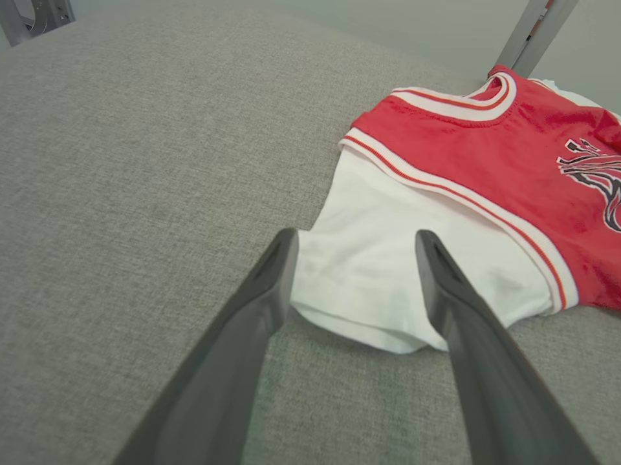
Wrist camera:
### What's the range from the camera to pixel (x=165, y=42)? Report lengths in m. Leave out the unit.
0.262

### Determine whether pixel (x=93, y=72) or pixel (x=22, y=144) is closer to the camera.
pixel (x=22, y=144)

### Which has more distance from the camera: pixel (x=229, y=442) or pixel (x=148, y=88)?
pixel (x=148, y=88)

